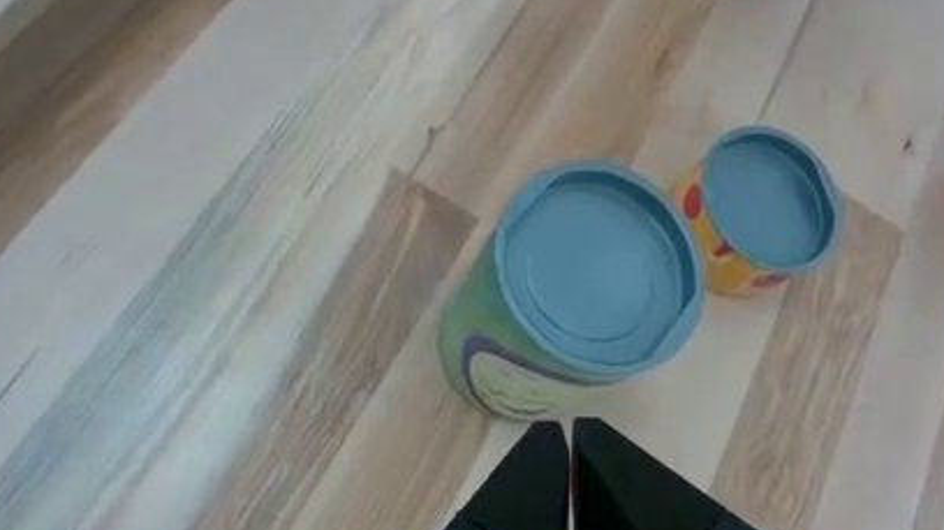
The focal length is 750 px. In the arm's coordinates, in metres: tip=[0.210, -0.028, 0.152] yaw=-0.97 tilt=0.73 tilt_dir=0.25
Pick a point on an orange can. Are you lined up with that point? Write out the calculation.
Orange can: at (755, 197)
Going straight down, the gripper lands at: (387, 526)
Error right in the picture ~ 0.142 m
Error up in the picture ~ 0.131 m
Picture right, in the arm's axes = (cos(yaw), sin(yaw)) = (cos(-0.97), sin(-0.97)) = (0.565, -0.825)
Picture up, in the arm's axes = (-sin(yaw), cos(yaw)) = (0.825, 0.565)
Move = error right * picture right + error up * picture up = 0.142 * (0.565, -0.825) + 0.131 * (0.825, 0.565) = (0.188, -0.043) m
Target = tip + move = (0.210, -0.028) + (0.188, -0.043) = (0.398, -0.071) m
Length of the move = sqrt(0.188**2 + (-0.043)**2) = 0.193 m
Lined up (within 0.02 m)? 0.193 >= 0.02, so no
